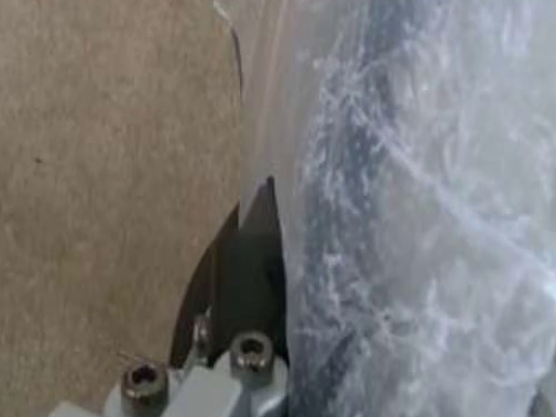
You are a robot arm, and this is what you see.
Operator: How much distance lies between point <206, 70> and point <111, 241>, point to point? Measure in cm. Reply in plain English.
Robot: The distance separating point <206, 70> and point <111, 241> is roughly 16.1 cm.
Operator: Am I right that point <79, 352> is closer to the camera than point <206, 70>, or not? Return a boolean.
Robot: True
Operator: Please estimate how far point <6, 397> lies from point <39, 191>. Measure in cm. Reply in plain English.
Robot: Point <6, 397> and point <39, 191> sit about 12.1 cm from each other.
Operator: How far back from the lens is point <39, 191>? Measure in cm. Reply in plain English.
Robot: Along the camera's viewing axis, point <39, 191> is 40.3 cm out.
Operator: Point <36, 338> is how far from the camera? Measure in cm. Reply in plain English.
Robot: The range from the camera to point <36, 338> is 36.1 cm.
